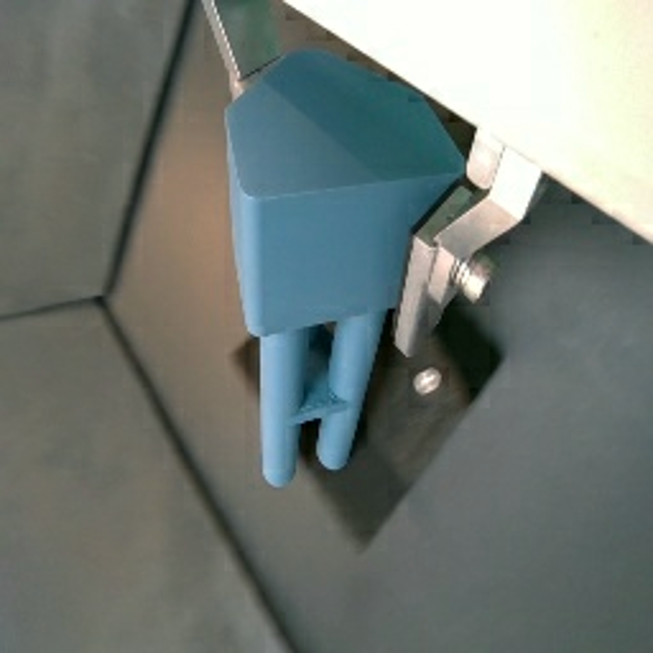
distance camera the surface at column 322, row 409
~19.0cm.
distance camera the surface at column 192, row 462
~34.7cm.
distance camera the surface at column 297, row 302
~13.5cm.
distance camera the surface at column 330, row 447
~21.2cm.
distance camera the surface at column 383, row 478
~23.1cm.
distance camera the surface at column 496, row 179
~8.4cm.
